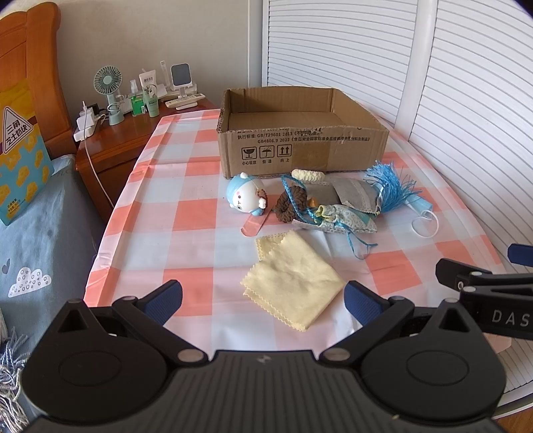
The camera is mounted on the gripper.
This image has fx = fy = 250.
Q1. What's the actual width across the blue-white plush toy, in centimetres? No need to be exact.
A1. 5cm.

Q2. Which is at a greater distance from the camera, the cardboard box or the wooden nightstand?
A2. The wooden nightstand.

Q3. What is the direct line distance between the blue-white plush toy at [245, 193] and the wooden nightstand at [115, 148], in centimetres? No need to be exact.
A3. 50cm.

